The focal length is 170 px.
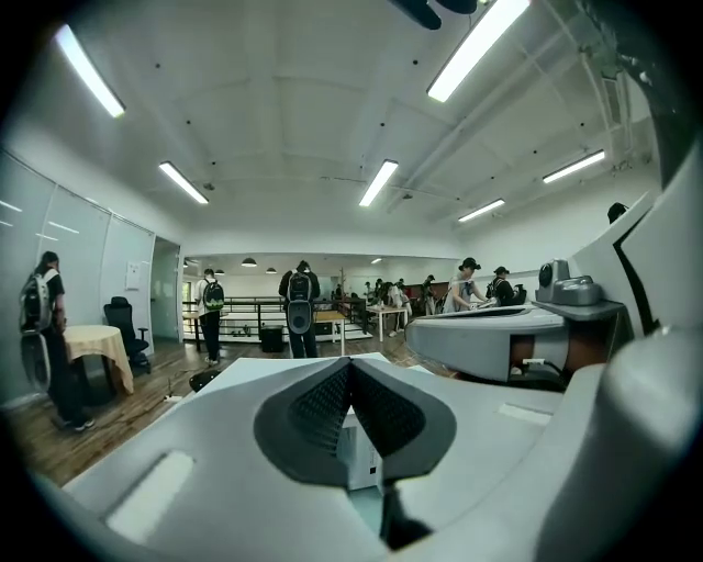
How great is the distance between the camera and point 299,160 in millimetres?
2639

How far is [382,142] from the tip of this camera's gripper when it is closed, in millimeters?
3166

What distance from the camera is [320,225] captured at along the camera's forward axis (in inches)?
153.07

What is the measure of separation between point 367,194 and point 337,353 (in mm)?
2906

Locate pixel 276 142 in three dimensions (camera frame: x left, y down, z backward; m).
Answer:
(1.215, -2.221, -2.132)

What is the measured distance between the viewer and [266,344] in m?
3.01

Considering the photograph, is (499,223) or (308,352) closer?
(308,352)

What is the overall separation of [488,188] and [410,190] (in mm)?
2069

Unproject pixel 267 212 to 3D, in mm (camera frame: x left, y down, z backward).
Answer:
(1976, -1551, -3562)

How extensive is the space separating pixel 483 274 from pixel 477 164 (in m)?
3.19

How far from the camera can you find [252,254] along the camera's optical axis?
11.497 ft

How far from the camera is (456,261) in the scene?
16.885 feet

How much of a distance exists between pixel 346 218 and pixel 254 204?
7.561 ft

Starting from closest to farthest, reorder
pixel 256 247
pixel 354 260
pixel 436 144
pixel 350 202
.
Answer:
1. pixel 436 144
2. pixel 256 247
3. pixel 350 202
4. pixel 354 260

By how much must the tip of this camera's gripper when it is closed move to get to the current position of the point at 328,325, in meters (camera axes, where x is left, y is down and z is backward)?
(0.568, 1.206, -4.085)

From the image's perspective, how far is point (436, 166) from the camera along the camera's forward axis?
241.6 cm

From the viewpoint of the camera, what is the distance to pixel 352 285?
571.4 cm

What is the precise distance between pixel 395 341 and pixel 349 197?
3.63m

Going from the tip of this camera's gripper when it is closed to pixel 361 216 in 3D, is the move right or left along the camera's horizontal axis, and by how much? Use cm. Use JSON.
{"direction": "right", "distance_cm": 29.2}

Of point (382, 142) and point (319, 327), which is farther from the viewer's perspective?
point (319, 327)

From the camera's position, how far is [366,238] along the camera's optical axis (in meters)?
4.17

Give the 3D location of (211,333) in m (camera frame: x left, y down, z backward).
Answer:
(2.447, 0.988, -2.333)

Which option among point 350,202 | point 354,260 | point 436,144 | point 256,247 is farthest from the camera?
point 354,260

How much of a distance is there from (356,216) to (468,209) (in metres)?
3.16

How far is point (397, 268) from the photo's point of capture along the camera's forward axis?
5.51 m

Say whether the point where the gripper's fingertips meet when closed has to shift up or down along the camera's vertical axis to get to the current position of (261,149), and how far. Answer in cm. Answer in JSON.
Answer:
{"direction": "up", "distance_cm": 225.1}

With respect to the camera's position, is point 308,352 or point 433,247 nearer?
point 308,352
